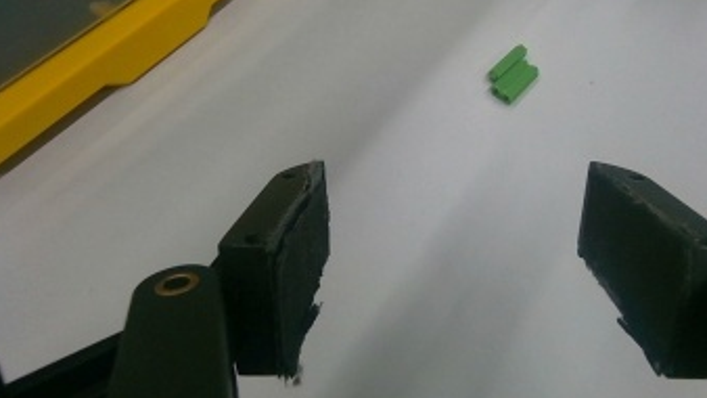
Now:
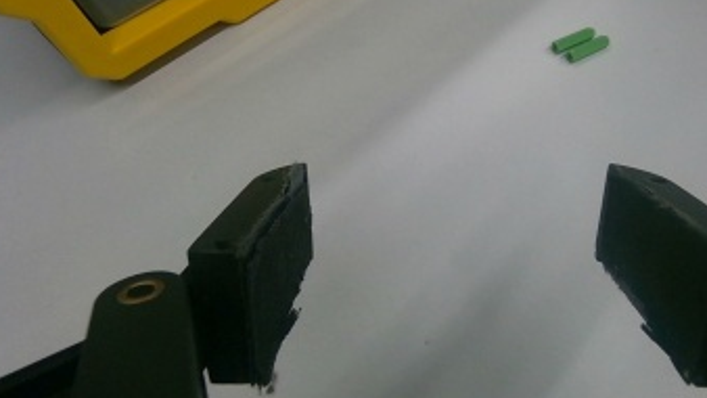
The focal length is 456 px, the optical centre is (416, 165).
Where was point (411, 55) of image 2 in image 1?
[334, 107]
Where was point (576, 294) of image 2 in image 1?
[529, 374]
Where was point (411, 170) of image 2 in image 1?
[344, 249]
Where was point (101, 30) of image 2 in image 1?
out of view
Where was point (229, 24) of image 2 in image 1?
[118, 86]
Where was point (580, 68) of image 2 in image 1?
[516, 108]
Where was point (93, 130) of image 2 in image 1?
out of view
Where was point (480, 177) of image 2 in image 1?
[419, 248]
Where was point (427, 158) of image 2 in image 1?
[361, 232]
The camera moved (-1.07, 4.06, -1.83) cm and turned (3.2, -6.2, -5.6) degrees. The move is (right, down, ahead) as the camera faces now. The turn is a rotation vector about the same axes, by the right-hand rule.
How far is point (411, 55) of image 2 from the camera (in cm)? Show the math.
Match in image 1: (334, 107)
Lens distortion: small
With the camera's turn undone = (334, 107) rotated by (-3.2, 6.2, 5.6) degrees = (389, 128)
Shift in y = 128 - 55 = 73 px
Pixels from centre = 128 - 165 = -37 px
Depth = (focal length × move down - pixels from centre × move ahead) / shift = (456 × 4.06 - (-37) × (-1.83)) / 73 = (1851.36 - 67.71) / 73 = 1783.65 / 73 = 24.4 cm
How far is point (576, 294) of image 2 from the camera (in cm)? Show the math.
Match in image 1: (529, 374)
Lens distortion: small
With the camera's turn undone = (529, 374) rotated by (-3.2, 6.2, 5.6) degrees = (563, 426)
Shift in y = 426 - 294 = 132 px
Pixels from centre = 426 - 165 = 261 px
Depth = (focal length × move down - pixels from centre × move ahead) / shift = (456 × 4.06 - 261 × (-1.83)) / 132 = (1851.36 - (-477.63)) / 132 = 2328.99 / 132 = 17.6 cm
